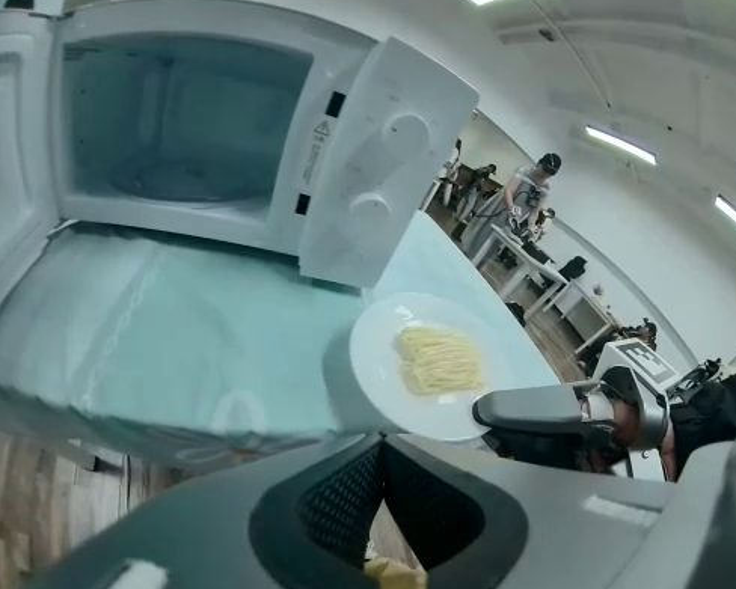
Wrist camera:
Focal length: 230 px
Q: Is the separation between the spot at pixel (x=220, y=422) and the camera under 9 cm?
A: No.
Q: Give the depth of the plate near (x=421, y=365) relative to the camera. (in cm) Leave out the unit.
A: 18.1
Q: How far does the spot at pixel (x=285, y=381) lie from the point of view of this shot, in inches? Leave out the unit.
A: 6.8
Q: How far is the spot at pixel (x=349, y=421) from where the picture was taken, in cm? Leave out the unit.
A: 16.6
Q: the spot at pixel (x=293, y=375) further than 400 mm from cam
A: No.
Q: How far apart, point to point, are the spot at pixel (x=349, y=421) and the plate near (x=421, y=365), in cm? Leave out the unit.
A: 7.6
